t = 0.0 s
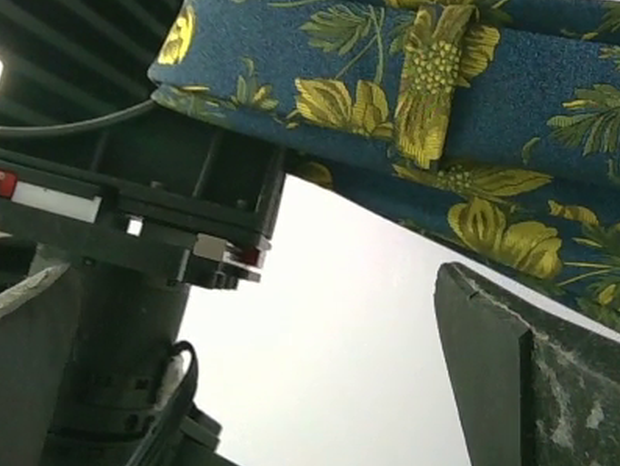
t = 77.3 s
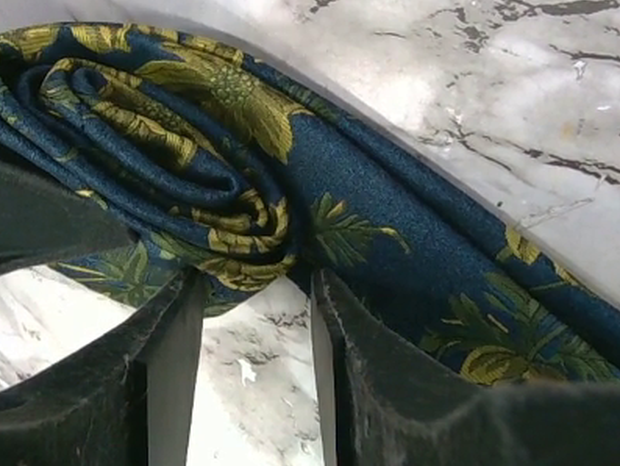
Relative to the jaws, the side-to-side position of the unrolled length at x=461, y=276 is 4.3 cm to the right.
